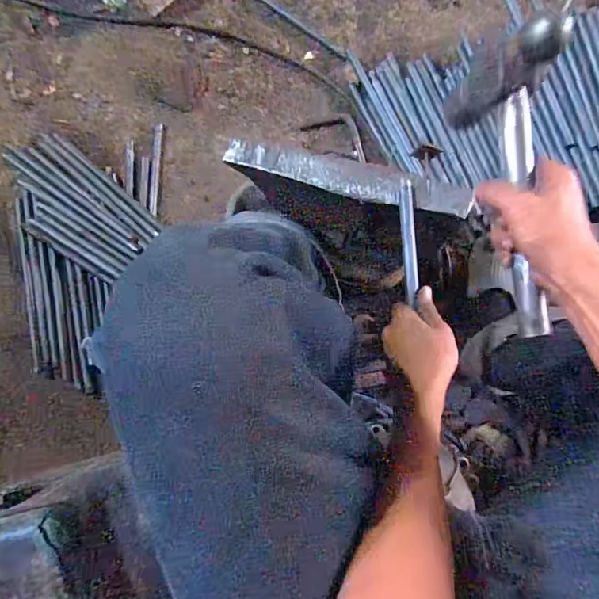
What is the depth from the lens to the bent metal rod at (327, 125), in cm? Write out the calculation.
Edges: (300, 127), (366, 161)
Real size across the view: about 15.5 cm
Size in pixels = sqrt((366 - 300)^2 + (161 - 127)^2) = 74 px
Focal length: about 450 px
Depth = focal length * real size / size in pixels = 450 * 15.5 / 74 = 94.3 cm
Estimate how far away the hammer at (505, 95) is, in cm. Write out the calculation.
Edges: (548, 12), (523, 336)
Real size across the view: about 27.9 cm
Size in pixels = sqrt((548 - 523)^2 + (336 - 12)^2) = 325 px
Depth = focal length * real size / size in pixels = 450 * 27.9 / 325 = 38.6 cm
